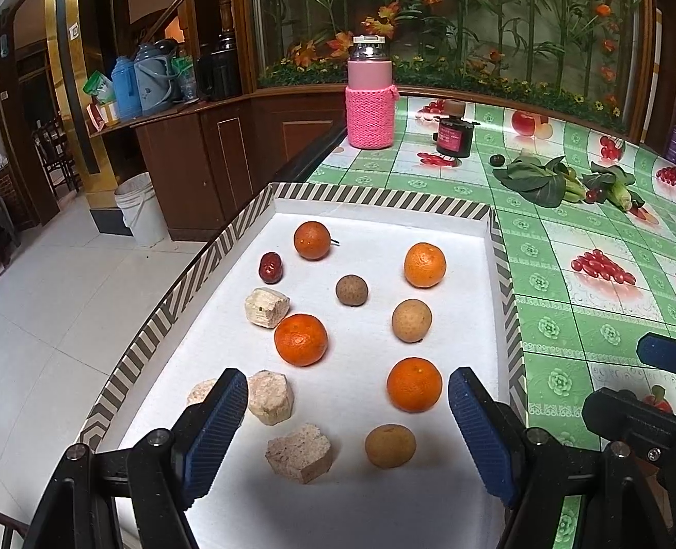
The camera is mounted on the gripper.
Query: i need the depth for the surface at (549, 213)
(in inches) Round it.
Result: 13 in.
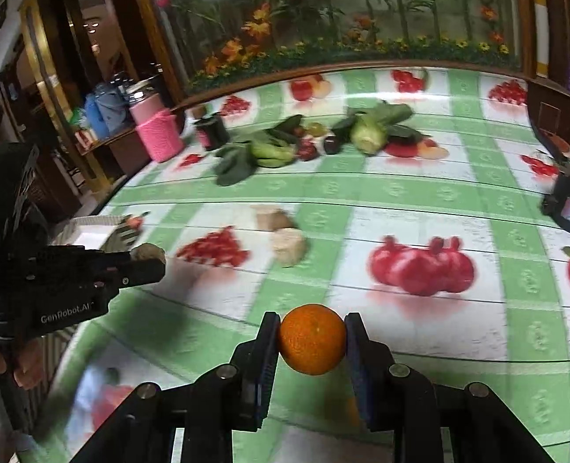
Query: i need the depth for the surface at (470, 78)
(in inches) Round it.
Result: 13 in.
